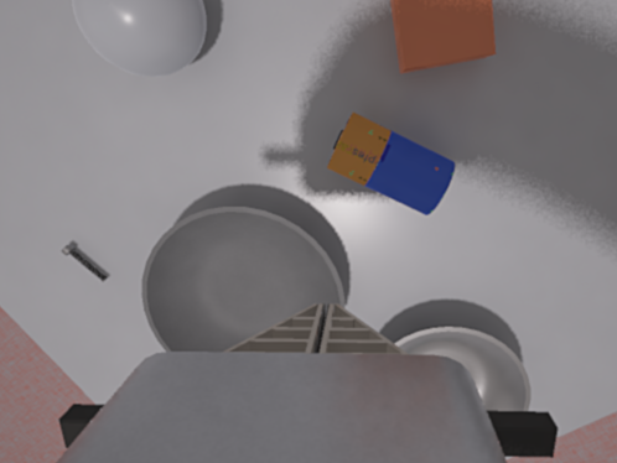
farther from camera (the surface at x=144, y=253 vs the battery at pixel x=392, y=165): the surface at x=144, y=253
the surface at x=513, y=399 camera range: 251 mm
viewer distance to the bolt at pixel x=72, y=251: 279 mm
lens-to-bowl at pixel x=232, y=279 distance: 269 mm
